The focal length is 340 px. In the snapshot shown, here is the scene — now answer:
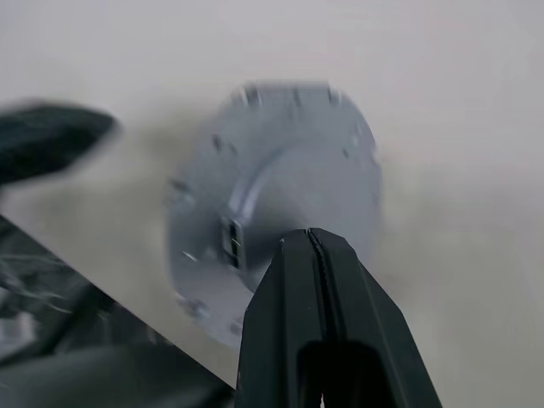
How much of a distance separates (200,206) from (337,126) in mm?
52

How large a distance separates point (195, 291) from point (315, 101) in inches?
2.64

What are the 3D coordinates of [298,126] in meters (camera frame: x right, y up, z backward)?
(0.008, 0.023, -0.101)

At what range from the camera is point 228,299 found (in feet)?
0.327

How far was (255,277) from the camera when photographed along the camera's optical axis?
95mm

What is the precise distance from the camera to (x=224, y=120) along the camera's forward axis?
9.0 cm

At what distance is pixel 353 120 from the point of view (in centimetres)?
11.5

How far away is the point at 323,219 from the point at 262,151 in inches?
1.19

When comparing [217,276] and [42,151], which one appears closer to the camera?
[217,276]

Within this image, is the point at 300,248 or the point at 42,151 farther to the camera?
the point at 42,151

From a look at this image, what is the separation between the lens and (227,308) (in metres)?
0.101

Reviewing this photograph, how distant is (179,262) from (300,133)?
5.1 cm

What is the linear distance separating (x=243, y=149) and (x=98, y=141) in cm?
12.0

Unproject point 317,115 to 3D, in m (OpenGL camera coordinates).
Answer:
(0.014, 0.027, -0.105)

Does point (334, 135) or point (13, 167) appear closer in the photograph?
point (334, 135)

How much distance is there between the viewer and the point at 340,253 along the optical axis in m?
0.074

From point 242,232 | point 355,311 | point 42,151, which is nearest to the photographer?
point 355,311

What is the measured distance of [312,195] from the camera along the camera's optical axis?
0.105 m

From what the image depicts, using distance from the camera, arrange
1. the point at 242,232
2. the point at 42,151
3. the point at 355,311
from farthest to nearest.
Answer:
the point at 42,151, the point at 242,232, the point at 355,311

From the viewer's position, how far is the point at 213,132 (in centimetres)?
8.8

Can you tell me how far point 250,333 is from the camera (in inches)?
2.42

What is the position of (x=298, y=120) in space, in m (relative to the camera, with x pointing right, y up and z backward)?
(0.008, 0.025, -0.101)
